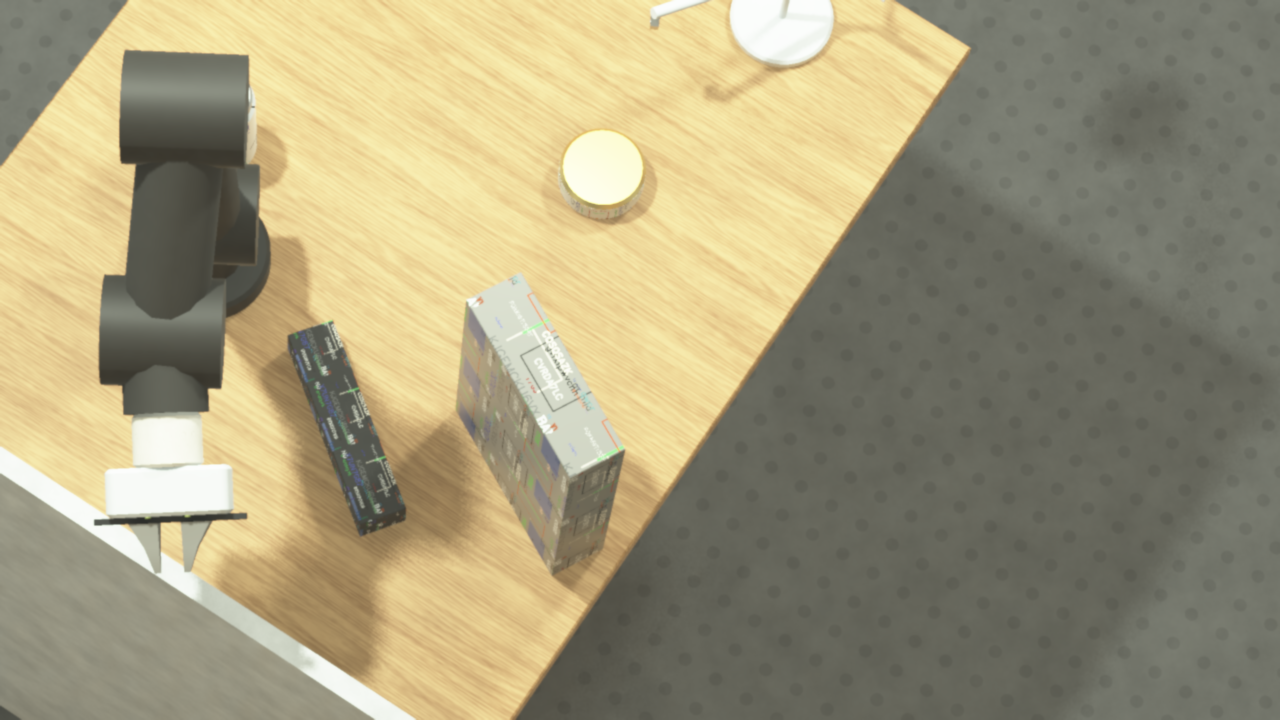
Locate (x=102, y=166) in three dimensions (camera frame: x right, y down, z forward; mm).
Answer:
(-524, -189, 4149)

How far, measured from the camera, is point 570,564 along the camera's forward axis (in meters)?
4.047

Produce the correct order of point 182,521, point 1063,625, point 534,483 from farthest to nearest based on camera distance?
point 1063,625, point 534,483, point 182,521

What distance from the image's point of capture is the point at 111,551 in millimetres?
3855

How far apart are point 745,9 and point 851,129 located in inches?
6.32

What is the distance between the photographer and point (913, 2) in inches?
206.52

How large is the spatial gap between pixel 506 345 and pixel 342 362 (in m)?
0.322

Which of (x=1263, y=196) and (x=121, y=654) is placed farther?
(x=1263, y=196)

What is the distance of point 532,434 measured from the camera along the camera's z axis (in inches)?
149.92

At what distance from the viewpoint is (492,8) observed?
13.884ft

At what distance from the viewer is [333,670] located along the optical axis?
3813 millimetres

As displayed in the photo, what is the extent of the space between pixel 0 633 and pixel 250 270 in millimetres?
640

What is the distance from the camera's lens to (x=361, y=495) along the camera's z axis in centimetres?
401.8

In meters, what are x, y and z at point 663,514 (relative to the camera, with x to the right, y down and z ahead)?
(0.028, 0.182, 5.012)

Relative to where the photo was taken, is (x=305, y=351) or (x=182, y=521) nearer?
(x=182, y=521)

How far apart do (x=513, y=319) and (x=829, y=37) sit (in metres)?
0.611

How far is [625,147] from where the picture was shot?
415.7cm
